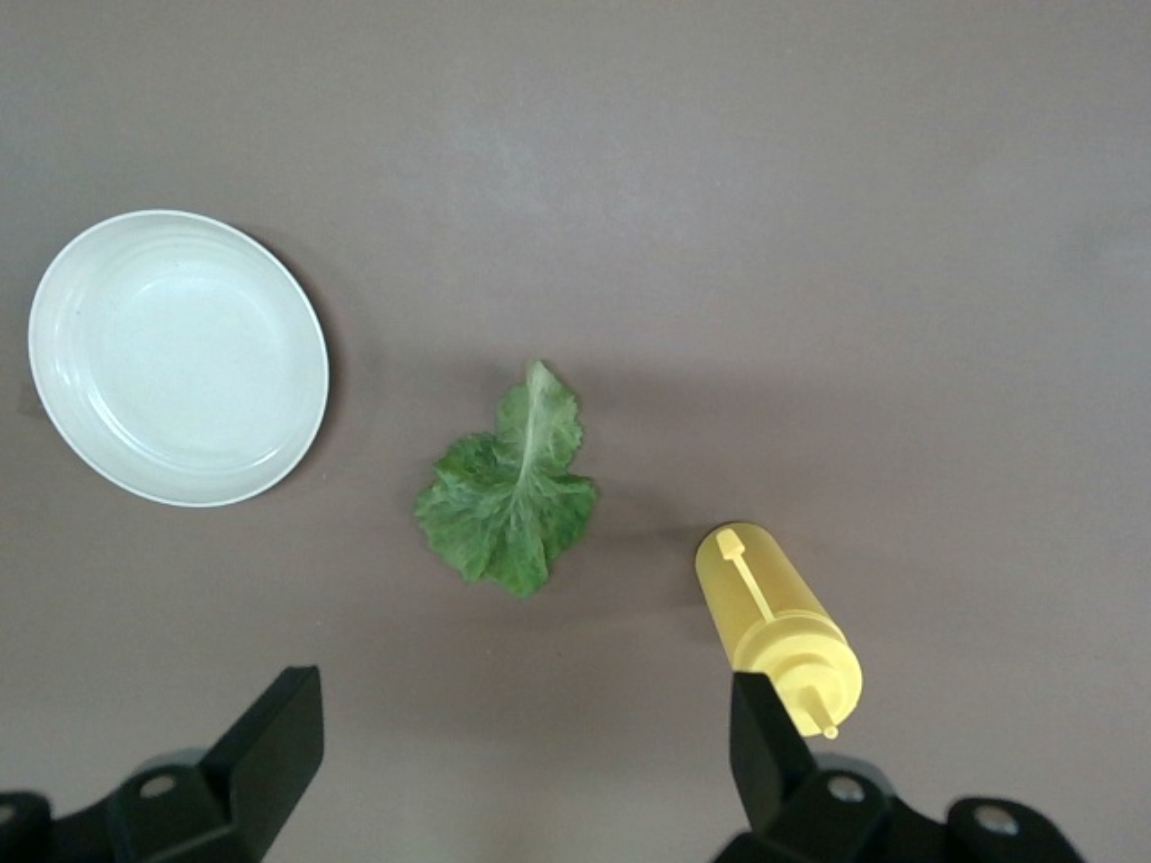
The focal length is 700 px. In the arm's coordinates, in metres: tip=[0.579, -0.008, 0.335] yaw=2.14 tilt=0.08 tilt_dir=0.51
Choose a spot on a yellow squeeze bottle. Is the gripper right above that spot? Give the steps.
Yellow squeeze bottle: at (777, 633)
Where the gripper would land: (561, 428)
Offset right in the picture ≈ 0.113 m
Offset up in the picture ≈ -0.084 m
Picture right, in the arm's axes = (cos(yaw), sin(yaw)) = (cos(2.14), sin(2.14)) = (-0.539, 0.842)
Picture up, in the arm's axes = (-sin(yaw), cos(yaw)) = (-0.842, -0.539)
Move = offset right × picture right + offset up × picture up = 0.113 × (-0.539, 0.842) + (-0.084) × (-0.842, -0.539) = (0.010, 0.140) m
Goal = tip + move = (0.579, -0.008) + (0.010, 0.140) = (0.589, 0.132) m
Length of the move = √(0.010² + 0.140²) = 0.140 m
Lined up (within 0.02 m)? 0.140 ≥ 0.02, so no
